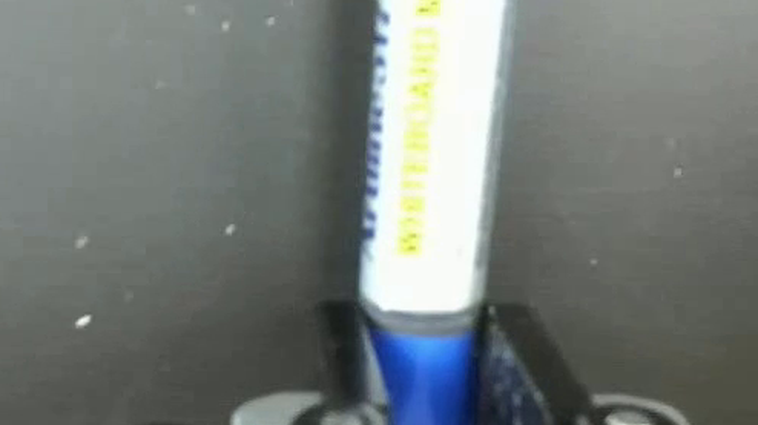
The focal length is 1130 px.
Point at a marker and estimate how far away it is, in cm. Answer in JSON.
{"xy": [427, 97], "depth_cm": 15.0}
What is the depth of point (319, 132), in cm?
17.7
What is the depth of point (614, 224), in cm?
18.2
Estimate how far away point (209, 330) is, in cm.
18.5
